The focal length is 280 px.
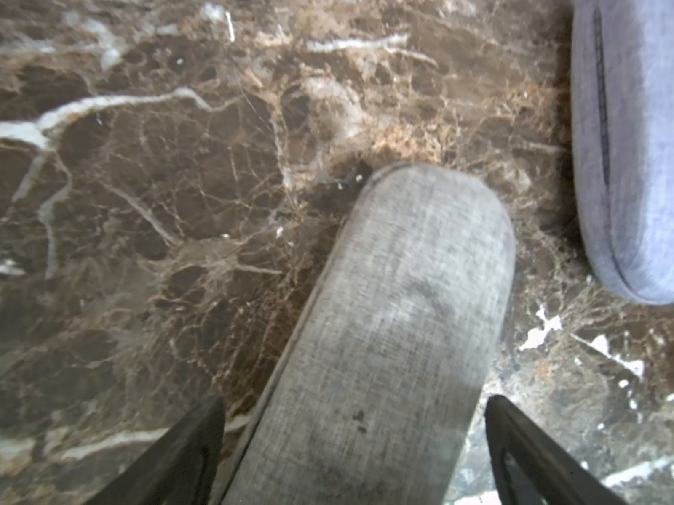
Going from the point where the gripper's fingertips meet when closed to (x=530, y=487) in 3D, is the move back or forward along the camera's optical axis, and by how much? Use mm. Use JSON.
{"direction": "back", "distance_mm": 20}

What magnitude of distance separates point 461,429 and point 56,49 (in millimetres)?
190

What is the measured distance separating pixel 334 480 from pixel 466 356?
5.0 centimetres

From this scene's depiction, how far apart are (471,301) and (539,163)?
91mm

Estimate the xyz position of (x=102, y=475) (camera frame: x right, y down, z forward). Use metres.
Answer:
(-0.080, 0.071, 0.101)

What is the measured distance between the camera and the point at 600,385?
0.126m

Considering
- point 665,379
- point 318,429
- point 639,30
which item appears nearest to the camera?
point 318,429

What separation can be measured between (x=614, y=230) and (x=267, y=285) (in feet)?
0.453

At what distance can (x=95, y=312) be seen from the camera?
10.6cm

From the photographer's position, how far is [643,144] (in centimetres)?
9.9

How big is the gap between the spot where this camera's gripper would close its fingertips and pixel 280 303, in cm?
4.6

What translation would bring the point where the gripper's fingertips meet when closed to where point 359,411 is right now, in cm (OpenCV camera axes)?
(0.1, -0.7, -1.4)

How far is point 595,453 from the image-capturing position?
0.402 feet

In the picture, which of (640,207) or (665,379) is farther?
(665,379)

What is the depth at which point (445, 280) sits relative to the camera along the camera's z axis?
8.8cm

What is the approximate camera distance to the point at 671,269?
0.319 ft

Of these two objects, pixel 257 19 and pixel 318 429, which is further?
pixel 257 19

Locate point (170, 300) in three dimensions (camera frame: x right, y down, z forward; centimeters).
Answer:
(-6.1, 1.7, 10.9)

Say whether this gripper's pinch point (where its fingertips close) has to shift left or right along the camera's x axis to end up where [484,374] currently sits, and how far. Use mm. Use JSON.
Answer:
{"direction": "right", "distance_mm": 41}

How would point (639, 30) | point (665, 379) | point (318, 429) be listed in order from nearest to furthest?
point (318, 429), point (639, 30), point (665, 379)

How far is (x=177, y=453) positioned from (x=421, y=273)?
0.263 ft

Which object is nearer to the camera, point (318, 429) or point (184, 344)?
point (318, 429)

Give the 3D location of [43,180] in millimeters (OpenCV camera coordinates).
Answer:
(-105, -24, 108)

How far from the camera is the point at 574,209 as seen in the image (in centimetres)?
13.3

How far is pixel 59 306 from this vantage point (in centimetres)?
10.5

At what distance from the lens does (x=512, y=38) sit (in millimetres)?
138

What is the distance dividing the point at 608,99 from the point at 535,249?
0.064 m
